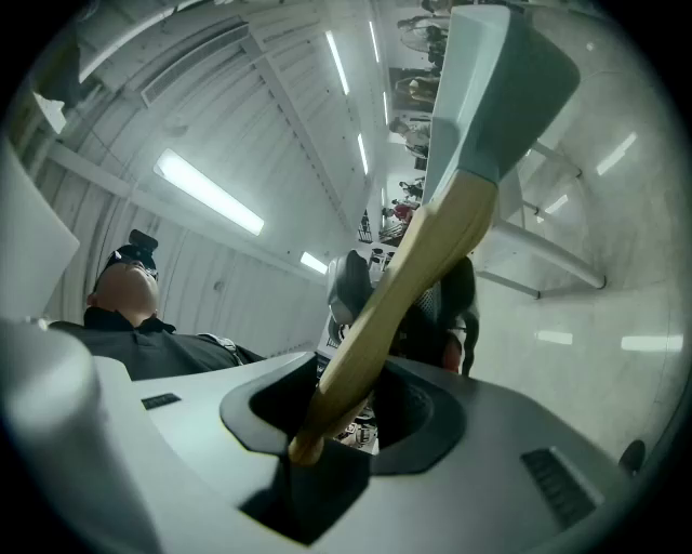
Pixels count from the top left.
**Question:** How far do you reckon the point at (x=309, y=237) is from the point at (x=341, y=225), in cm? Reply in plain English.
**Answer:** A string stretched from the point at (x=309, y=237) to the point at (x=341, y=225) would measure 157.8 cm.

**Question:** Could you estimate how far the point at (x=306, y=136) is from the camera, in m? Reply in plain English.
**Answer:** The camera sees the point at (x=306, y=136) at a depth of 2.053 m.

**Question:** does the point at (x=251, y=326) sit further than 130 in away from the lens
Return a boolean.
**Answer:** False

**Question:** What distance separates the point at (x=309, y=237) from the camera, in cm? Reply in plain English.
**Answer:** The point at (x=309, y=237) lies at roughly 336.9 cm from the camera.

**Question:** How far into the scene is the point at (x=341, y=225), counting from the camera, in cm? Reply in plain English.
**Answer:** Along the camera's viewing axis, the point at (x=341, y=225) is 466.2 cm out.

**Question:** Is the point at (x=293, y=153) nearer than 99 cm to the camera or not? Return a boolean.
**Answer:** False

